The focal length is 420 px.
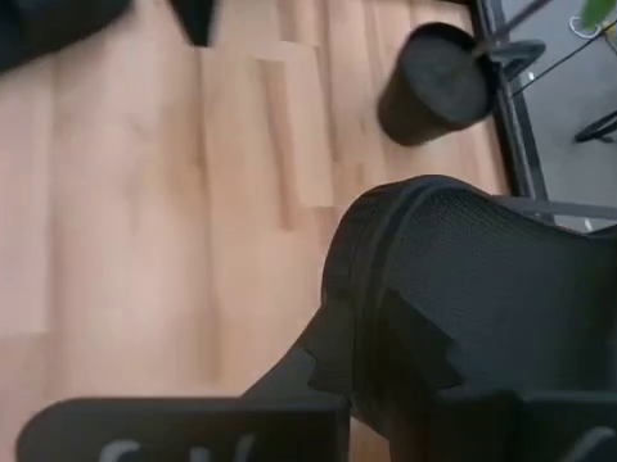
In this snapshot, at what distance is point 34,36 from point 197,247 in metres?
0.225

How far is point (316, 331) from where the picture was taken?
80 mm

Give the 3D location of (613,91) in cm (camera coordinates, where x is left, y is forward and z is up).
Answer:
(-159.1, 210.9, 72.7)

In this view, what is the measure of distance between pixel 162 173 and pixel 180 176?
0.017 m

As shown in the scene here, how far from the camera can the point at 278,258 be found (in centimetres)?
42.7

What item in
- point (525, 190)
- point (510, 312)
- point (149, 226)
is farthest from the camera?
point (525, 190)

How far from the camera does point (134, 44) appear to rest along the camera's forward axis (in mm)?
435

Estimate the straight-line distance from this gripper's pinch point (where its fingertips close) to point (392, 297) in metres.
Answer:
0.010

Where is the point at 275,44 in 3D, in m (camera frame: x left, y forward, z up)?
(0.038, 0.490, 0.217)

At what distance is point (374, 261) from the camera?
10.8cm

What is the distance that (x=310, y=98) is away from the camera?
487 mm

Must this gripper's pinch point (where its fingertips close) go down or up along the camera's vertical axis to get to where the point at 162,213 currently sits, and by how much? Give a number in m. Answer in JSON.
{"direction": "up", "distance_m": 0.036}

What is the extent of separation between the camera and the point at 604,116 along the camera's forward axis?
203.0 centimetres

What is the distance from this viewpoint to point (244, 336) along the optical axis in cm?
39.7

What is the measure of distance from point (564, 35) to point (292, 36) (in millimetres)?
2270

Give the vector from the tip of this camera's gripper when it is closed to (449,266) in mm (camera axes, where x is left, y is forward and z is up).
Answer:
(-32, 28, 8)

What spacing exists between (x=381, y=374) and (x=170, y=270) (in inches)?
13.17

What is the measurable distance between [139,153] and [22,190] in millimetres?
102

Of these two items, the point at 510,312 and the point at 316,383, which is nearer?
the point at 316,383

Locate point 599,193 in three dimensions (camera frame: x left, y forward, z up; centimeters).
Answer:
(-134.7, 187.4, 17.6)

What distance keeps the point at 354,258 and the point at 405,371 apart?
44 mm

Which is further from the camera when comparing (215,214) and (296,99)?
(296,99)

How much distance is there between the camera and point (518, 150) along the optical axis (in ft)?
1.836

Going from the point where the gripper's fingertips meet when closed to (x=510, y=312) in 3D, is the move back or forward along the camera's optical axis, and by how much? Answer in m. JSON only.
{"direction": "forward", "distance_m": 0.041}

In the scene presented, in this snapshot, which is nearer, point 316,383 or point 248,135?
point 316,383

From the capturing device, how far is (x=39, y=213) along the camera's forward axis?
0.369 meters

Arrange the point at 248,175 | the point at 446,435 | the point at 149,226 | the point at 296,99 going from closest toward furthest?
the point at 446,435, the point at 149,226, the point at 248,175, the point at 296,99
